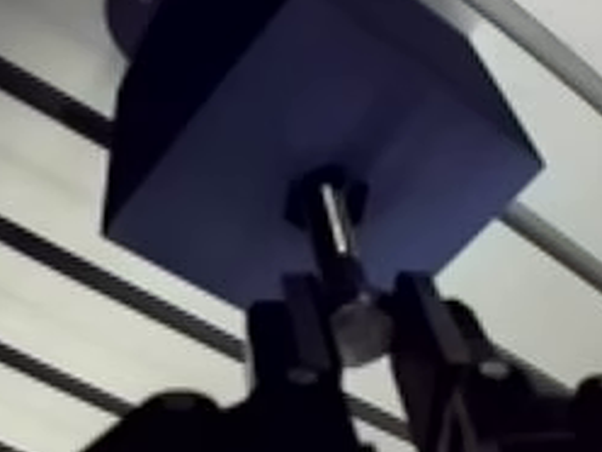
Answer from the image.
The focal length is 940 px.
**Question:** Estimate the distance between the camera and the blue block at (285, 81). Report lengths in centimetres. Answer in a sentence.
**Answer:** It's about 19 centimetres away.

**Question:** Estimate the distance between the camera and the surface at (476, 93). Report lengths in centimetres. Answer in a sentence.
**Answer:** It's about 21 centimetres away.

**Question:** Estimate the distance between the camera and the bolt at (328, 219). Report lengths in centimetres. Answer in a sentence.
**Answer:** It's about 20 centimetres away.

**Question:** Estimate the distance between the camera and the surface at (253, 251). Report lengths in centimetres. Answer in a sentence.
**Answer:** It's about 22 centimetres away.

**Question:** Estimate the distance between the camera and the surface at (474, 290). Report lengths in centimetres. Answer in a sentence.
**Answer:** It's about 33 centimetres away.

